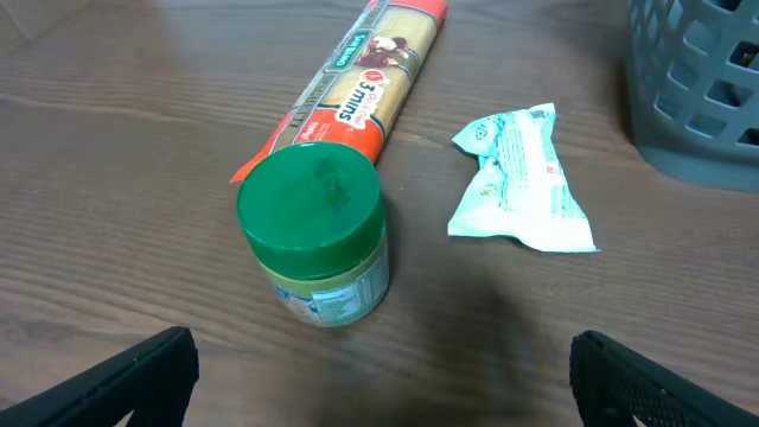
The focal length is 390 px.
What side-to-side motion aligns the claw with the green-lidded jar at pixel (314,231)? left: 2.7 centimeters
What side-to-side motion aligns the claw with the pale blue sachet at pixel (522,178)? right: 8.3 centimeters
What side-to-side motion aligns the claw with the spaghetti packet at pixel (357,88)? left: 1.9 centimeters
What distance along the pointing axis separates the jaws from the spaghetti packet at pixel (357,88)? 24.7 centimeters
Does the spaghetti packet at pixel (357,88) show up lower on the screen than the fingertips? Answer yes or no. no
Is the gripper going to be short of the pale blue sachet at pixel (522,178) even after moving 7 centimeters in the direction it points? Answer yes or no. yes
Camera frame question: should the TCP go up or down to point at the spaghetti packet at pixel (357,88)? up
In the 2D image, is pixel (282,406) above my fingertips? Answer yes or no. no
